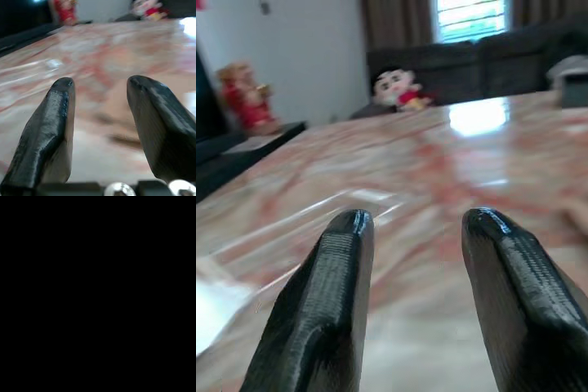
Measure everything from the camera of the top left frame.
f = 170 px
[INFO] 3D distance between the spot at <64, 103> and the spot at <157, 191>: 4.1 cm.
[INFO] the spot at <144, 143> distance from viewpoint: 8.0 cm.
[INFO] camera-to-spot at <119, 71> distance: 38.3 cm.
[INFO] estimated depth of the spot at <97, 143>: 21.3 cm.
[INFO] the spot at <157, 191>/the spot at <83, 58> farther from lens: The spot at <83, 58>.
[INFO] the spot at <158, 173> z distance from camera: 7.3 cm.
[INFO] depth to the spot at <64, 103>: 6.4 cm.
